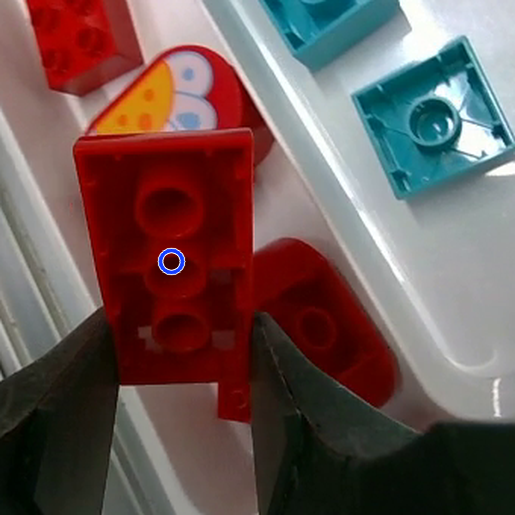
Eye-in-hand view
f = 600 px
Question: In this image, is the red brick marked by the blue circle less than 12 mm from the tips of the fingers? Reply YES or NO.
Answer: NO

